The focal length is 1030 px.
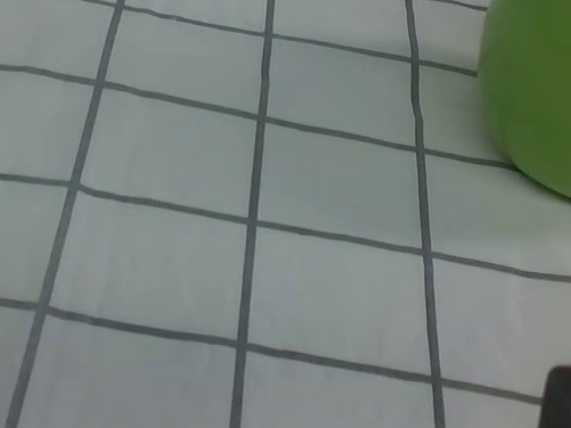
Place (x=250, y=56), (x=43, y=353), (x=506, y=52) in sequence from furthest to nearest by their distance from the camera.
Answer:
1. (x=250, y=56)
2. (x=506, y=52)
3. (x=43, y=353)

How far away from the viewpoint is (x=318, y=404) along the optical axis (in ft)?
0.790

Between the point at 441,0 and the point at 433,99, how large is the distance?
2.14 inches

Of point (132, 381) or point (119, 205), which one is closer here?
point (132, 381)

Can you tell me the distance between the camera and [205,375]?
9.37 inches

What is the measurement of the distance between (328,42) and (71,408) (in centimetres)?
15.6

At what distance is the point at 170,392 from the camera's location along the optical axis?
233 mm

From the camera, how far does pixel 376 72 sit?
32.5cm

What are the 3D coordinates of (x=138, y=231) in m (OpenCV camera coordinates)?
(-0.037, 0.005, 0.260)

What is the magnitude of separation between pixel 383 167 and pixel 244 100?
45mm

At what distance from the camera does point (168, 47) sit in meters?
0.309

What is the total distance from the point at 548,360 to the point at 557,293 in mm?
23

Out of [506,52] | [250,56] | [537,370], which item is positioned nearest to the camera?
[537,370]

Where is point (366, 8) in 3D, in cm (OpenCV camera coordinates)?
(2.7, -6.9, 34.6)

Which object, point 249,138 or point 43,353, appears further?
point 249,138

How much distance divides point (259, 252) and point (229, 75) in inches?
2.63

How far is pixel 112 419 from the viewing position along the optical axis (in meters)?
0.225

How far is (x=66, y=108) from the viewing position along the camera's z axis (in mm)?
282

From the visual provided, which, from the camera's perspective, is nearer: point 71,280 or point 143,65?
point 71,280

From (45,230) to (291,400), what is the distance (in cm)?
7.4

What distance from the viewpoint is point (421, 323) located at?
264 mm

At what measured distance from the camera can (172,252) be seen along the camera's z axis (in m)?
0.259

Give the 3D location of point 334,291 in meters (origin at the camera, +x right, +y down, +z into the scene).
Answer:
(0.012, 0.020, 0.263)
